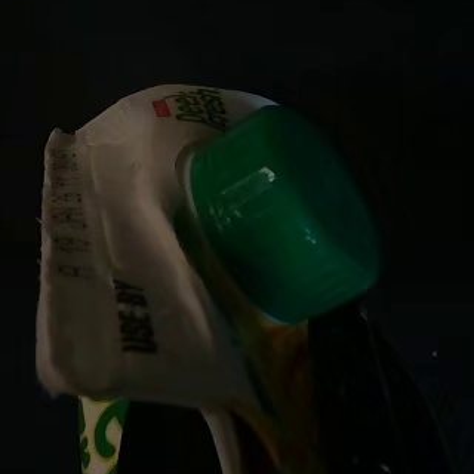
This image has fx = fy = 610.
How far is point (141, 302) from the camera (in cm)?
6.3
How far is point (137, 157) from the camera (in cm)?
8.0
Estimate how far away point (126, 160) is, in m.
0.08
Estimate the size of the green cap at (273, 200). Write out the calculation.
Actual size ≈ 2.5 cm
Edge pixels: (228, 129), (339, 304)
Size in pixels = √((339 − 228)² + (304 − 129)²) = 207 px
